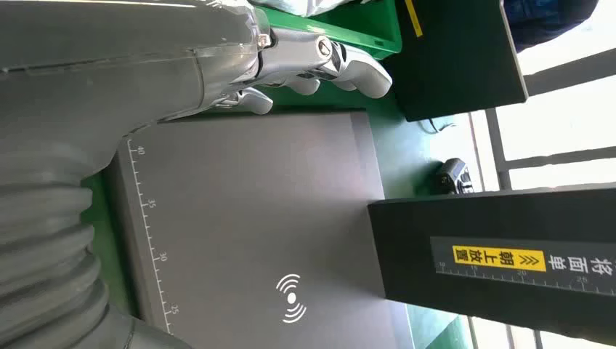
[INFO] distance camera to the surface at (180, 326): 10.6 inches
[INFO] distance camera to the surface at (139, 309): 10.3 inches
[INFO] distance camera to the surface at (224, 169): 12.6 inches
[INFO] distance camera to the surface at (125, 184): 10.1 inches
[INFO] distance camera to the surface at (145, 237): 10.4 inches
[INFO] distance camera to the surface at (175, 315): 10.6 inches
